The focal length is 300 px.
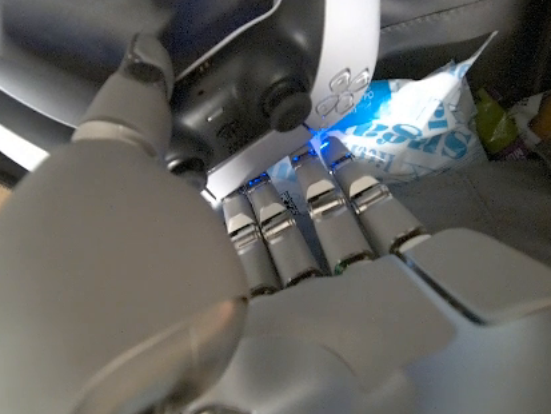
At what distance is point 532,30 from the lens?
168 mm

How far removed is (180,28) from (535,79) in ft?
0.721

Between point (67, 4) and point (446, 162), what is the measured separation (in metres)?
0.220

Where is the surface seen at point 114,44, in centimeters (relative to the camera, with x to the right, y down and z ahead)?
(-7.9, -7.3, 14.3)

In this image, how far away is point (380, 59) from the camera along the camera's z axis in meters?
0.178

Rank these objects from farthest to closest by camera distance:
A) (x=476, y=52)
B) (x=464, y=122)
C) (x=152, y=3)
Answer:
1. (x=464, y=122)
2. (x=476, y=52)
3. (x=152, y=3)

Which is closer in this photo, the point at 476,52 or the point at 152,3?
the point at 152,3

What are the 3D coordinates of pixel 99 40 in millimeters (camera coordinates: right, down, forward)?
(-84, -73, 140)

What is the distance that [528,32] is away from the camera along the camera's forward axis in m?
0.169

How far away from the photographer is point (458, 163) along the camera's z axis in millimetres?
199

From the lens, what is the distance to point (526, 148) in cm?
20.8

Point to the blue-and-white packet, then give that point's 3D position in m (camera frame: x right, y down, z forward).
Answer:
(416, 112), at (0.083, -0.051, 0.178)

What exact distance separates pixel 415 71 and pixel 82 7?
0.177m

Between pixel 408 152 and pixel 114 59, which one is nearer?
pixel 114 59

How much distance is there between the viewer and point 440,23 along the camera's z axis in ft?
0.521

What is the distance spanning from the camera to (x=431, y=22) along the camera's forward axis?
0.520 ft

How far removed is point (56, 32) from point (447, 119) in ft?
0.697

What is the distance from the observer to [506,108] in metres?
0.211
